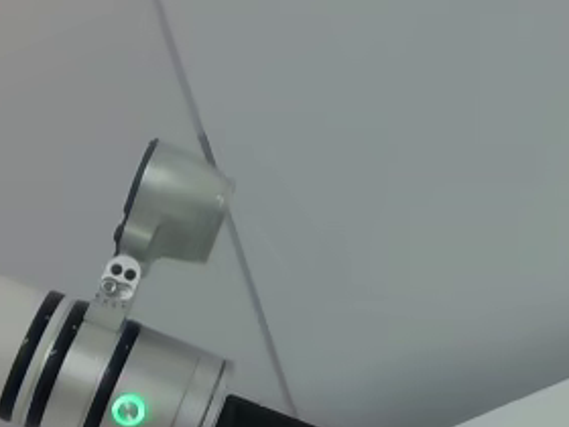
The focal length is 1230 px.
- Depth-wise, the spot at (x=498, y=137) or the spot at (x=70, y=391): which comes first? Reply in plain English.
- The spot at (x=70, y=391) is nearer.
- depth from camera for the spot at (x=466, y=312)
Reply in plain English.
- Maybe 33.2 in.
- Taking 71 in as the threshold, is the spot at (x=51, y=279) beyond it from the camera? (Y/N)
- N
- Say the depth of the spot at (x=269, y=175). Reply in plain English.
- Estimated at 31.4 in.
